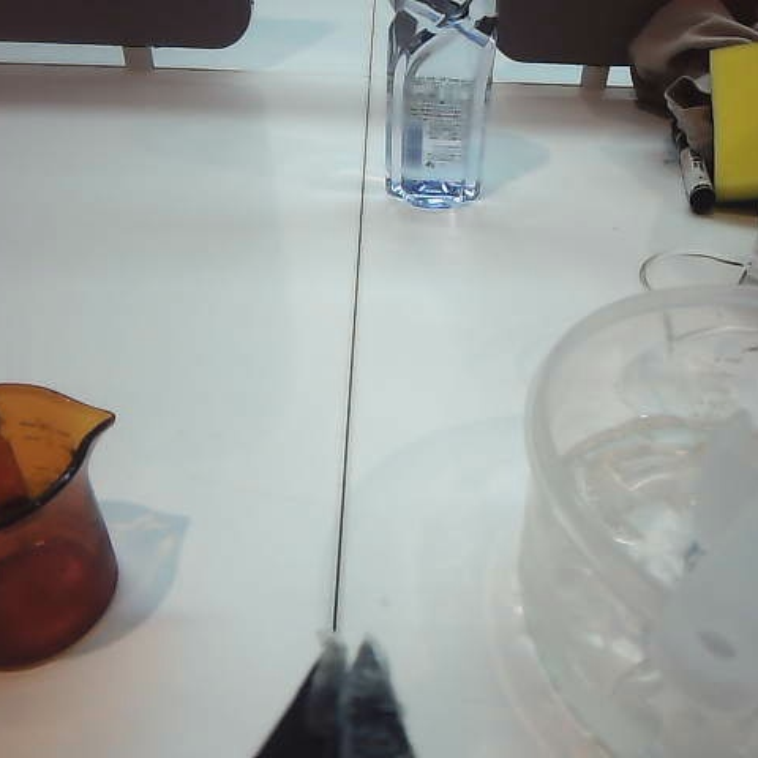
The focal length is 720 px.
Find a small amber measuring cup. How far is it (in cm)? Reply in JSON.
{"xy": [5, 523], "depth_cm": 17.0}
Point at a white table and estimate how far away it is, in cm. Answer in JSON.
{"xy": [142, 286], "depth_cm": 36.4}
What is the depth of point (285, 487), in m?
0.264
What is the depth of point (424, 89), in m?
0.411
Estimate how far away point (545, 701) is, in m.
0.206
